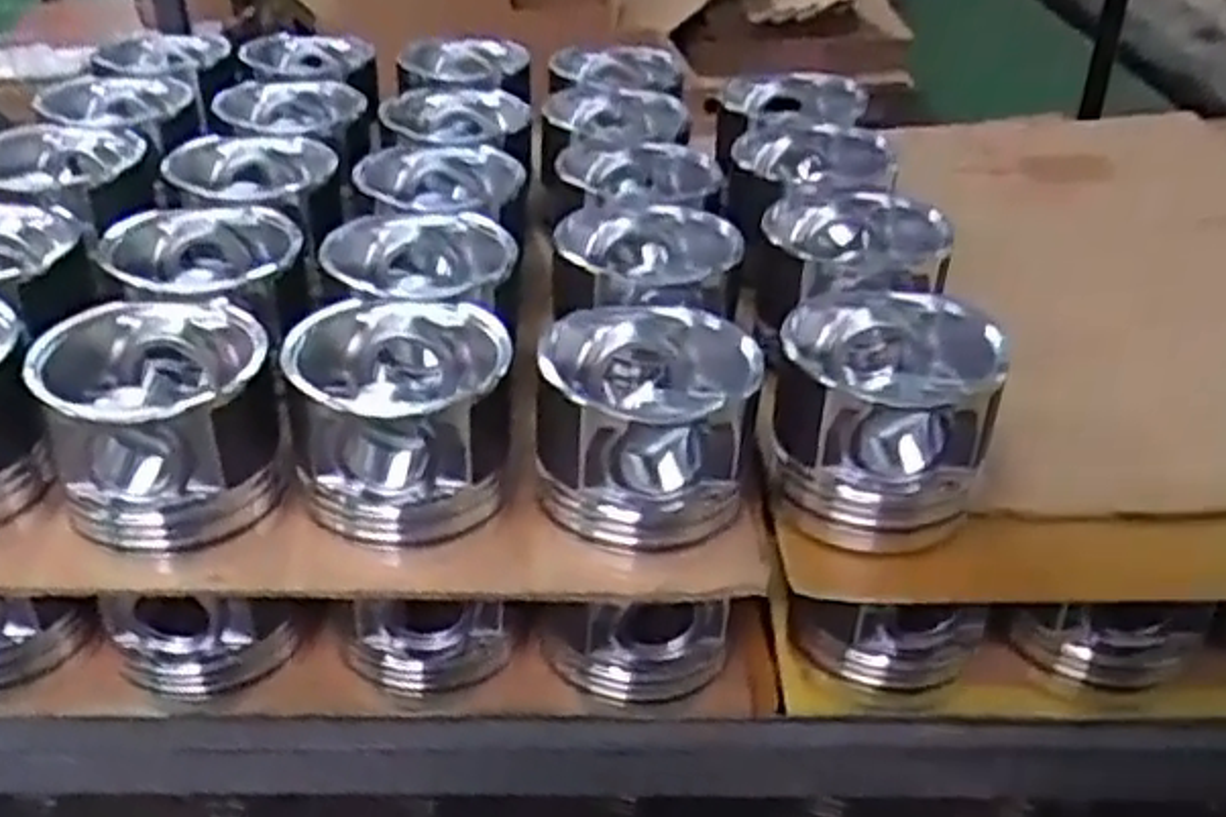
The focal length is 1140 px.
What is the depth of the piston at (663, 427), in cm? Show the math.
Edges: (650, 304), (650, 551)
Actual span ≈ 13.0 cm
Span in the image = 551 - 304 = 247 px
Distance = focal length × actual span / span in the image = 1140 × 13.0 / 247 = 60.0 cm
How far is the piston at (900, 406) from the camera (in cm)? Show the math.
Edges: (885, 290), (885, 552)
Actual span ≈ 14.1 cm
Span in the image = 552 - 290 = 262 px
Distance = focal length × actual span / span in the image = 1140 × 14.1 / 262 = 61.4 cm
